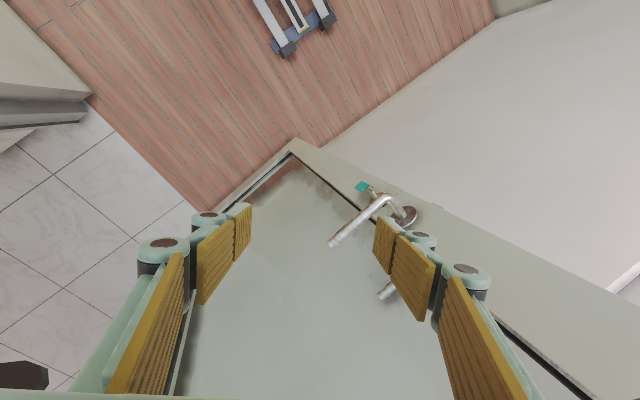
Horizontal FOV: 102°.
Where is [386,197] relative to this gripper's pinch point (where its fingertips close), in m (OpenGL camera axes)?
(0.103, 0.032, -0.186)

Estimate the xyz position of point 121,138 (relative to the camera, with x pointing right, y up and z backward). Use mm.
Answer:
(-864, 268, -1133)

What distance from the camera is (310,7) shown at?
117.9cm

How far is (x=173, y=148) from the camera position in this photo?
1.203m

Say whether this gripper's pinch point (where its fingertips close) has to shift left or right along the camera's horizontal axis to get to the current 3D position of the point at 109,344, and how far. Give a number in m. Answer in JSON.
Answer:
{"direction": "left", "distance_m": 0.054}

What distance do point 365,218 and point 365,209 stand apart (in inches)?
0.53

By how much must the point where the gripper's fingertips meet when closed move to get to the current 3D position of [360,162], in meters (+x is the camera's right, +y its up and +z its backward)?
(0.158, 0.170, -0.787)

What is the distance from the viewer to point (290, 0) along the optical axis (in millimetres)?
1126

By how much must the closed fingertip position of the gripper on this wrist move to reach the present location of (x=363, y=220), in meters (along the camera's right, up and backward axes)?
(0.069, -0.002, -0.186)

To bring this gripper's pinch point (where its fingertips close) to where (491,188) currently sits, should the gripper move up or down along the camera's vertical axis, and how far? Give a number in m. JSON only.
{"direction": "up", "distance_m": 0.052}

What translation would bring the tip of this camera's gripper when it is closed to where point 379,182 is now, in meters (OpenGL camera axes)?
(0.127, 0.064, -0.338)

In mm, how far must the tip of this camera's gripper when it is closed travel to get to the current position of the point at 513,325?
199

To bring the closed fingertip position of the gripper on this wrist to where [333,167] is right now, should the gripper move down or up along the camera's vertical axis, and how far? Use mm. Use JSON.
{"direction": "up", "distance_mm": 121}

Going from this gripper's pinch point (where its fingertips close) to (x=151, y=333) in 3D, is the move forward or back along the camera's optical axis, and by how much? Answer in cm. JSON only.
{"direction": "back", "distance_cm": 13.0}

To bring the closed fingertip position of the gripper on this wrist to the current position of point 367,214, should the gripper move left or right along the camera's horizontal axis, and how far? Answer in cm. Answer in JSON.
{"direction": "right", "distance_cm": 7.4}

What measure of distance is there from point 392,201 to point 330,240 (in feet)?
0.358

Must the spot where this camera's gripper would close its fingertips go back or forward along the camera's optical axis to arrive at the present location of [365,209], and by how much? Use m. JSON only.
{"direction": "forward", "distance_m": 0.188}

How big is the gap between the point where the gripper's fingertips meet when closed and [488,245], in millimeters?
223

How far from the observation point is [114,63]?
104.5 cm
